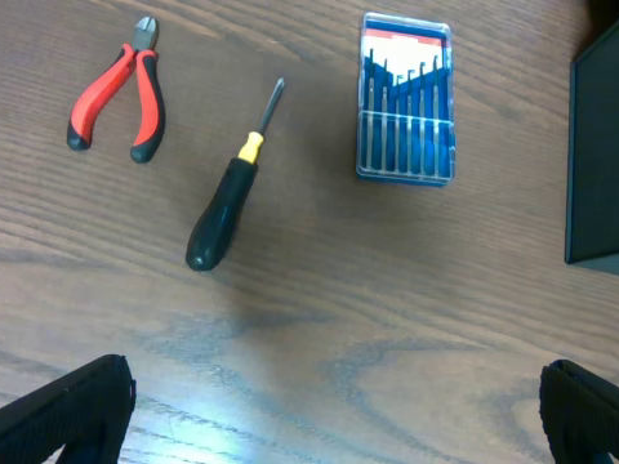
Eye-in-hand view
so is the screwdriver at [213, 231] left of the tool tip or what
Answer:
yes
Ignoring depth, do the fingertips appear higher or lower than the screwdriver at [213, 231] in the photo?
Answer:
lower
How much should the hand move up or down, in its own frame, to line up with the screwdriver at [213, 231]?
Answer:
0.042 meters down
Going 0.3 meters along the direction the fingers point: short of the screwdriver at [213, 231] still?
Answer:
no
